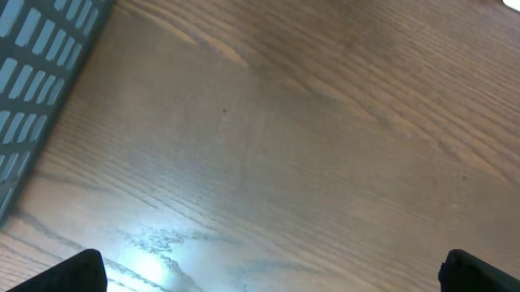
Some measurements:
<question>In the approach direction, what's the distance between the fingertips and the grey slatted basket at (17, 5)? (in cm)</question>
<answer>Roughly 15.9 cm.</answer>
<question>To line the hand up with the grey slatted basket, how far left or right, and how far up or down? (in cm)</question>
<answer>Left: 15.5 cm, up: 5.7 cm.</answer>
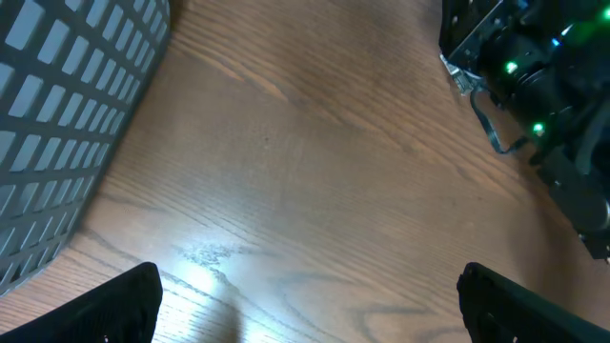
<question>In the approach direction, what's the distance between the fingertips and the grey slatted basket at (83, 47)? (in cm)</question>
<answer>Roughly 15.9 cm.</answer>
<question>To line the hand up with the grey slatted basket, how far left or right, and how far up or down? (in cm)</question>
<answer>Left: 15.5 cm, up: 5.7 cm.</answer>
